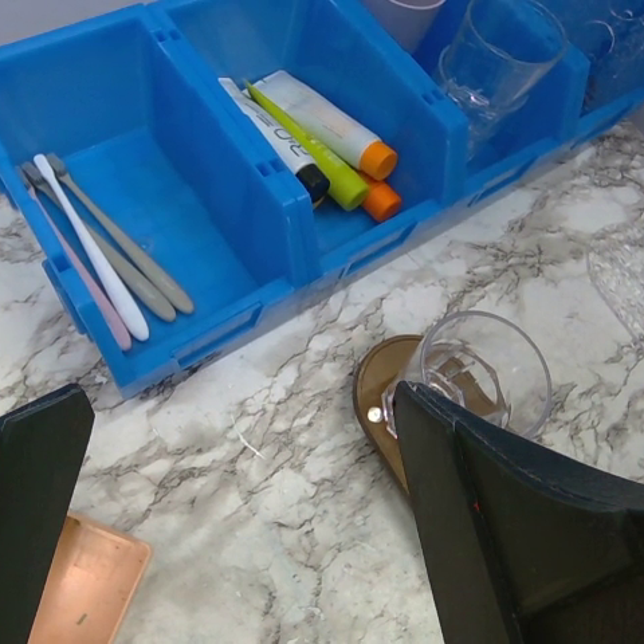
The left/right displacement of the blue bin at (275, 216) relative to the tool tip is 1.5 cm right.
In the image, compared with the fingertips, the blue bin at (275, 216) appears higher.
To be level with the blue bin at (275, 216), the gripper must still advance 19.9 cm.
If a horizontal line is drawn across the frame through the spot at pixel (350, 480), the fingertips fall above it.
